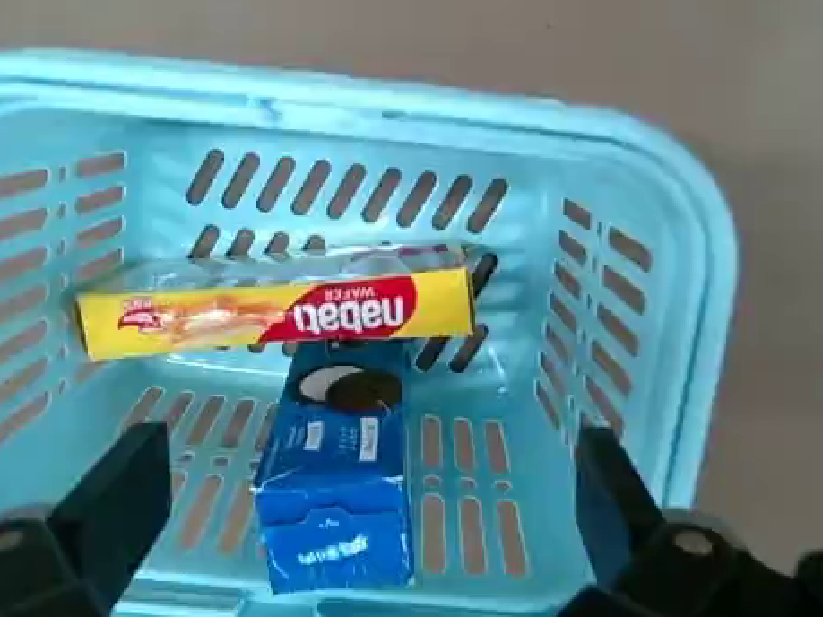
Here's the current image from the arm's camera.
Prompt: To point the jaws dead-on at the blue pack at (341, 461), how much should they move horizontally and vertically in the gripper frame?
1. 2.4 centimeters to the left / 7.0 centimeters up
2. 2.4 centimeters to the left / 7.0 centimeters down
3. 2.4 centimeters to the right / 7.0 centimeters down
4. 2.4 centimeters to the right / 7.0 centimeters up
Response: 2

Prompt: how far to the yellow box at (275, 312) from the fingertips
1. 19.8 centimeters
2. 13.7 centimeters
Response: 1

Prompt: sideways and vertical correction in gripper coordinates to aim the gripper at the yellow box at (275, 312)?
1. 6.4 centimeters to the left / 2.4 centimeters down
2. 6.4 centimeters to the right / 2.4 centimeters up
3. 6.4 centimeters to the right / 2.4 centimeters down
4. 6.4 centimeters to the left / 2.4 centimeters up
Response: 1

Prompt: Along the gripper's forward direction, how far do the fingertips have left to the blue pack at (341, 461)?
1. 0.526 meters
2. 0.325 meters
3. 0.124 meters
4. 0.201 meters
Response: 3

